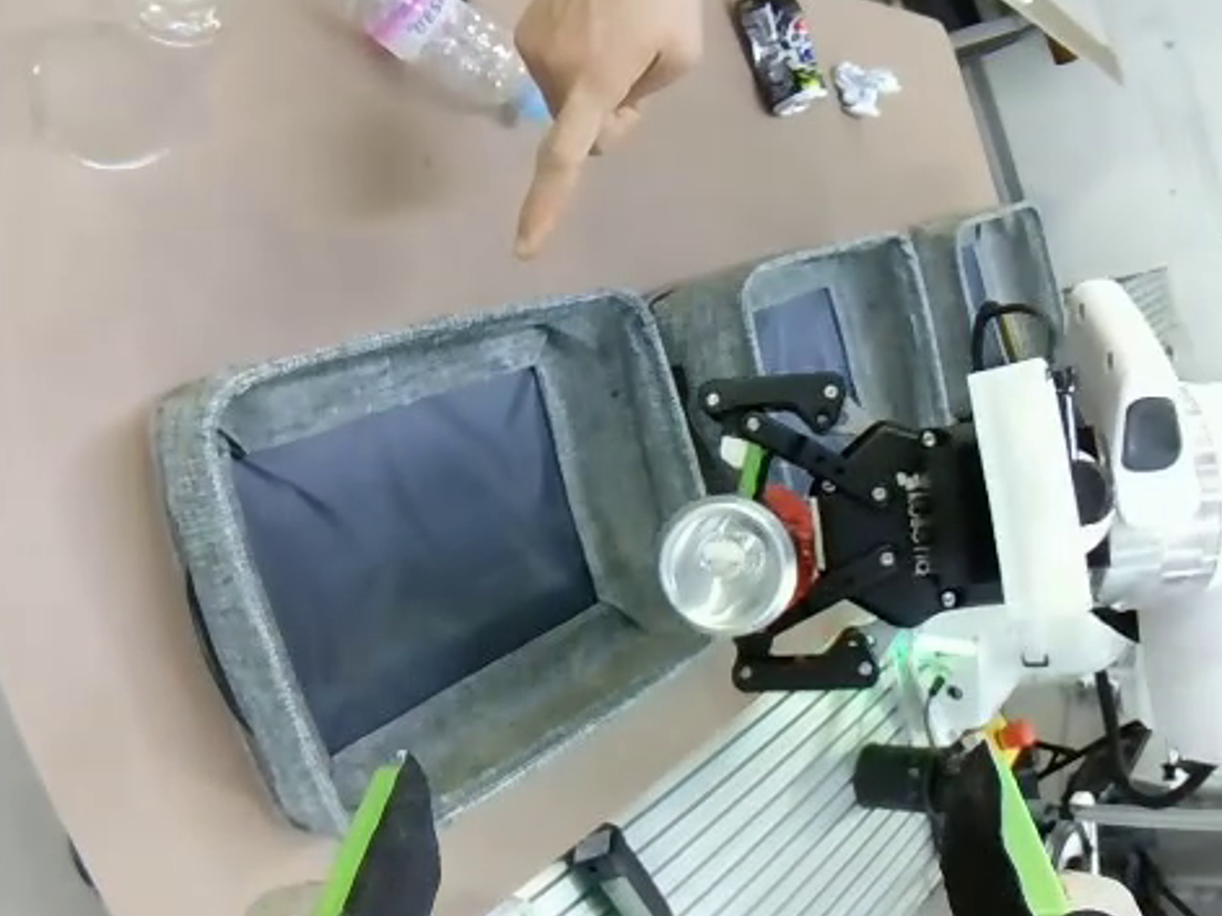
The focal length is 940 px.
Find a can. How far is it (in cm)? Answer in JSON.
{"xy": [725, 564], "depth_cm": 32.9}
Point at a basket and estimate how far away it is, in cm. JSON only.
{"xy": [201, 455], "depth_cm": 34.2}
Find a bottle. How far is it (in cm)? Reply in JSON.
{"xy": [424, 16], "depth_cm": 46.7}
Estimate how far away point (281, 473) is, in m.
0.446
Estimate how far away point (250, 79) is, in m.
0.438
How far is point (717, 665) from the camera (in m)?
0.683
